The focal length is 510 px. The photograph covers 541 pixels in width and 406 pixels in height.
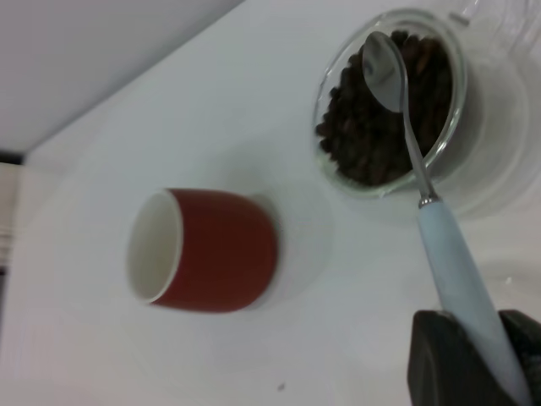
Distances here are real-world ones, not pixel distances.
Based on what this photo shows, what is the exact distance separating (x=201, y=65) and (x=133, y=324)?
27.3 centimetres

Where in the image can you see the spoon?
(413, 161)

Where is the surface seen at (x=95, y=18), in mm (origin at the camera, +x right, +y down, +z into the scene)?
(-176, -196, 536)

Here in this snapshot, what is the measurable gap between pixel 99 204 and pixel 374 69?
0.521 m

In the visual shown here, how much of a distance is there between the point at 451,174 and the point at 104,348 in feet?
1.467

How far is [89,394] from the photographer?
58.0 centimetres

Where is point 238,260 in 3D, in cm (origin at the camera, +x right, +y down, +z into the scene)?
(-1.9, 3.7, 35.8)

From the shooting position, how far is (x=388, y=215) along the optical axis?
1.055 feet

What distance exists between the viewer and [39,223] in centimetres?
79.7

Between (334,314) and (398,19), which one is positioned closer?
(398,19)

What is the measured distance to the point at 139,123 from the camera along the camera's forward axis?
598 millimetres

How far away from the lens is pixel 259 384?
38.3 cm

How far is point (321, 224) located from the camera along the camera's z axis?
361 millimetres

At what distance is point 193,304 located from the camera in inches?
14.13

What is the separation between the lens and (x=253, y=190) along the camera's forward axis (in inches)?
16.68

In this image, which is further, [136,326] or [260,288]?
[136,326]

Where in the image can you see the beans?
[380,109]

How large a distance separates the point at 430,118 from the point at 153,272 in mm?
233

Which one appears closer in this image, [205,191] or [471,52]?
[471,52]
